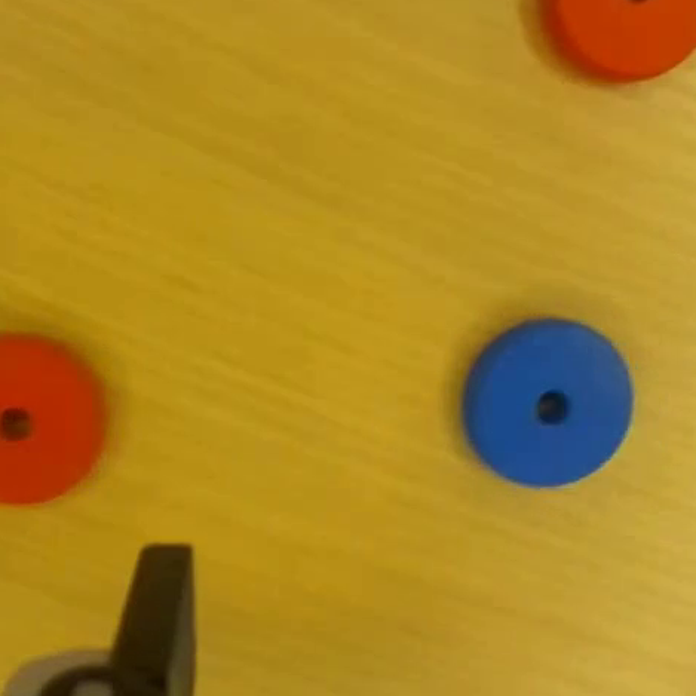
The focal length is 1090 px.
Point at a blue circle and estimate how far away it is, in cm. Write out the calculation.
Position in the image: (546, 389)
Edges: (463, 402), (632, 402)
Size in pixels = 632 − 463 = 169 px
Real size ≈ 3.8 cm
Distance from the camera = focal length × real size ÷ size in pixels = 1090 × 3.8 ÷ 169 = 24.5 cm
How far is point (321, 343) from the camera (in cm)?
24.4
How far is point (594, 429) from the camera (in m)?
0.246
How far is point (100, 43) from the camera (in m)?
0.223
